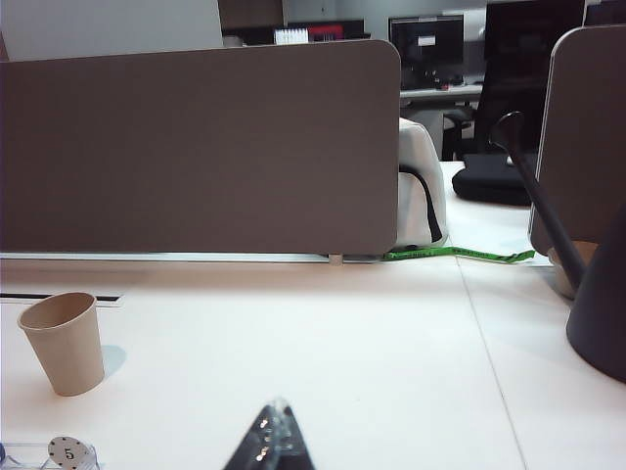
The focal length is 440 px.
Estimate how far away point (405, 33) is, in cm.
352.3
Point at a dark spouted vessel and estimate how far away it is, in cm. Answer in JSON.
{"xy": [598, 312], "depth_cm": 46.9}
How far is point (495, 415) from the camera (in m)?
0.423
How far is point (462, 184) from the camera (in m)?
1.015
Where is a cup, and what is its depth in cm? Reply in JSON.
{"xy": [63, 342], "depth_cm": 45.0}
